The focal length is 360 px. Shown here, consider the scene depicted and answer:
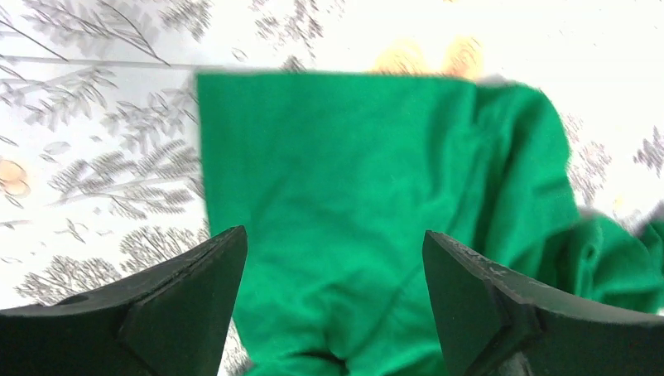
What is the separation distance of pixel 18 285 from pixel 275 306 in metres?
0.12

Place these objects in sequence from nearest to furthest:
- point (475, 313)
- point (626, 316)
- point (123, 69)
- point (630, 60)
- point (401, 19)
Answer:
point (626, 316)
point (475, 313)
point (123, 69)
point (401, 19)
point (630, 60)

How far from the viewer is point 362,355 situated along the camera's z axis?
0.22 metres

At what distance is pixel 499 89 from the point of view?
203mm

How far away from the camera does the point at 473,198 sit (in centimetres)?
22.1

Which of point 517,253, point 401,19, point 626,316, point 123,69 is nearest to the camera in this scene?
point 626,316

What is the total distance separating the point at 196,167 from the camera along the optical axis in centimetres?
17.9

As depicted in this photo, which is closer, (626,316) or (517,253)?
(626,316)

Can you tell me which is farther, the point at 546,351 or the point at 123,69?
the point at 123,69

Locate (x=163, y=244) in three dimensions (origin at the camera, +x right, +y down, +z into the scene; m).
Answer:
(-0.087, 0.029, 0.184)

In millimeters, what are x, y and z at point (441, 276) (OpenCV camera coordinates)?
(37, 30, 119)

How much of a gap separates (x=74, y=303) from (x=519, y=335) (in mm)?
91

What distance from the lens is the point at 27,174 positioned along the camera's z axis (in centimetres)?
16.0

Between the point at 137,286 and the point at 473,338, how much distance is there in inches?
3.38

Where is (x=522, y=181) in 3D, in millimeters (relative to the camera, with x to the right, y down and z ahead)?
(112, -4, 206)

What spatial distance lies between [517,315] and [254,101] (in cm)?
14.6

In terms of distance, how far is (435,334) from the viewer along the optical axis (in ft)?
0.76

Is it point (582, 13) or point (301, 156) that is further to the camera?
point (582, 13)

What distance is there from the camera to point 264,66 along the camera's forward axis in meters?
0.18

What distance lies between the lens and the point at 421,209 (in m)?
0.21

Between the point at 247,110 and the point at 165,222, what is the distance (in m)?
0.07

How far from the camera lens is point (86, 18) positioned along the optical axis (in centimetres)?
15.2

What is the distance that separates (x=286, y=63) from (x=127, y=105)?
0.250 ft
